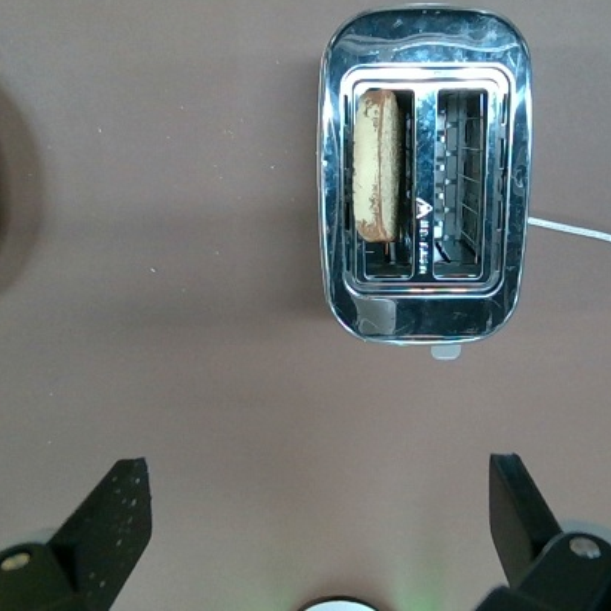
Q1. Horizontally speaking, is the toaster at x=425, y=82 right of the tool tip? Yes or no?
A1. Yes

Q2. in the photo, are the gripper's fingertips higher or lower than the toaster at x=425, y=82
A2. In the photo, the gripper's fingertips appear lower than the toaster at x=425, y=82.

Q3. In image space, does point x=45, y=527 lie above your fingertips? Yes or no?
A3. No.

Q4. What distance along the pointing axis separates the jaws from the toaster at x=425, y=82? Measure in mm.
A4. Something like 259 mm.

